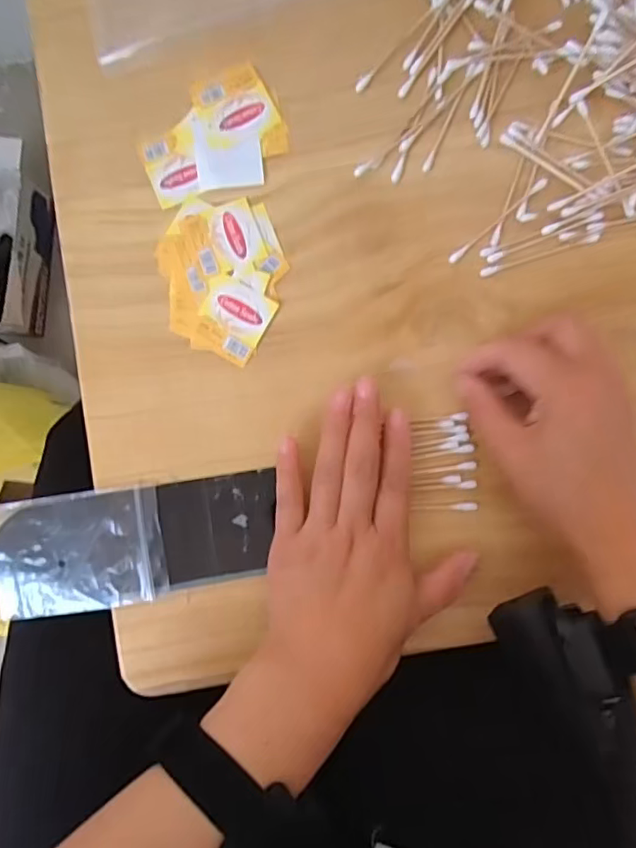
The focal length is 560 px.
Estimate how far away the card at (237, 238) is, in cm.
33.1
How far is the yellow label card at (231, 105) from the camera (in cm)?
33.7
